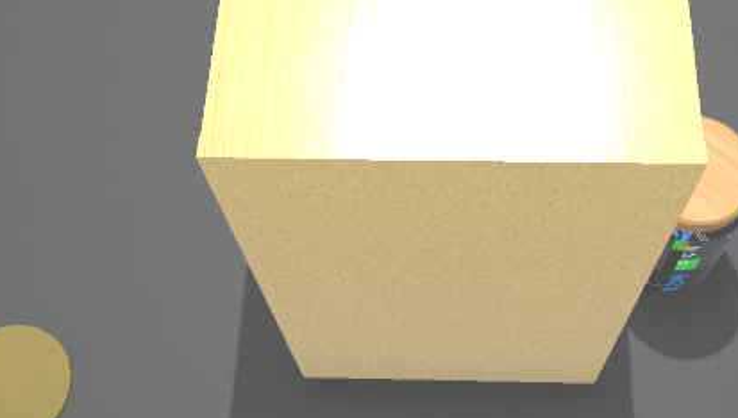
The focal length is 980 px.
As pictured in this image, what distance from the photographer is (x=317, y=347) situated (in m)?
0.628

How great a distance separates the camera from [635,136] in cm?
38.7

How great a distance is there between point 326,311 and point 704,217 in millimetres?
241

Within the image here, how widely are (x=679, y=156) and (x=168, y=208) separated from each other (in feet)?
1.536

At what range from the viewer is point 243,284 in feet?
2.387

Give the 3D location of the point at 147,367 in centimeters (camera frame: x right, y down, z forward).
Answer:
(-15.7, 11.2, 70.6)

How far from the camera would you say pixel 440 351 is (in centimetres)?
62.3

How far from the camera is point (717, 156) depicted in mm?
613

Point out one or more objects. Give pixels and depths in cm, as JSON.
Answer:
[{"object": "coaster", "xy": [8, 388], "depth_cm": 70.3}]

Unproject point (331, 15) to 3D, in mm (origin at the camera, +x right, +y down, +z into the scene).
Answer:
(-16, -84, 422)

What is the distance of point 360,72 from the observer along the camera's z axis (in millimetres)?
409

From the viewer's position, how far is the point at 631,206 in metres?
0.417

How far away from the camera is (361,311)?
0.560m

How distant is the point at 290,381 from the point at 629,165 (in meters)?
0.375
